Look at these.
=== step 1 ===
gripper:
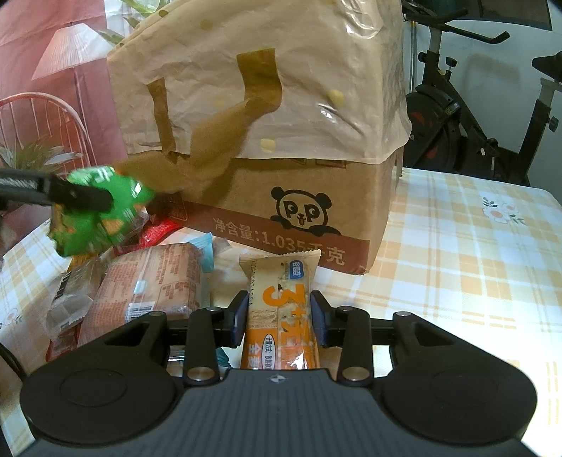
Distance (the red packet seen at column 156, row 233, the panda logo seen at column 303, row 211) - 7 inches
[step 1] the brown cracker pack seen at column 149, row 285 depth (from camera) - 6 inches
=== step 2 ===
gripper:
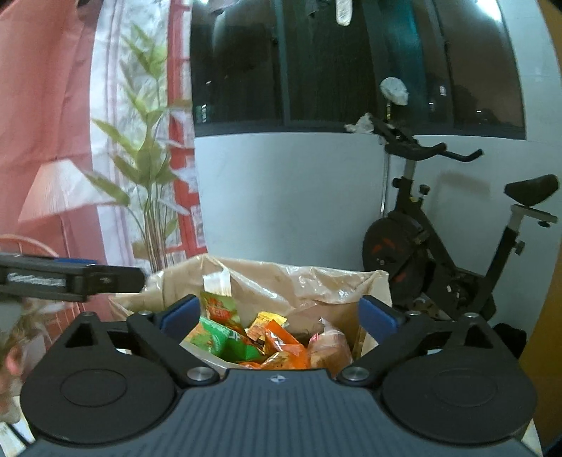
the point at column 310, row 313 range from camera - 14 inches
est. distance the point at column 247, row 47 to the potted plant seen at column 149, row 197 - 42 inches
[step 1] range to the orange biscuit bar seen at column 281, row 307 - 4 inches
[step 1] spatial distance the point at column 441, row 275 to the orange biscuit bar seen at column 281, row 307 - 5 inches
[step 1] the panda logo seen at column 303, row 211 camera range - 7 inches
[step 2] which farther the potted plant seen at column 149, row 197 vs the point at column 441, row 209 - the point at column 441, row 209
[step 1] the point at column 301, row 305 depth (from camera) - 4 inches
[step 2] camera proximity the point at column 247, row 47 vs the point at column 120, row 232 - the point at column 120, row 232
